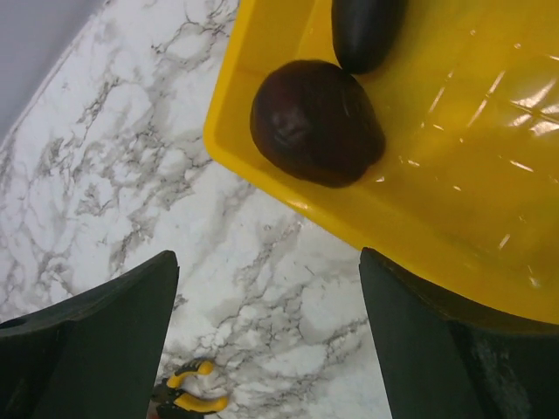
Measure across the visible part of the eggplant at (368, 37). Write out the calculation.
True size: about 3.7 cm
Edges: (333, 37), (396, 37)
Apparent size = 396 - 333 = 63 px
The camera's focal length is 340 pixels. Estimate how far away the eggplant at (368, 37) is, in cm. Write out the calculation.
Depth = focal length * true size / apparent size = 340 * 3.7 / 63 = 20.0 cm
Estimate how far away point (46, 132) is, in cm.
46.8
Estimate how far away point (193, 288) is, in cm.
36.4
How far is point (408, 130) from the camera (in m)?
0.227
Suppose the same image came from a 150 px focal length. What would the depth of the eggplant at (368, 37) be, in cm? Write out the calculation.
Depth = focal length * true size / apparent size = 150 * 3.7 / 63 = 8.8 cm
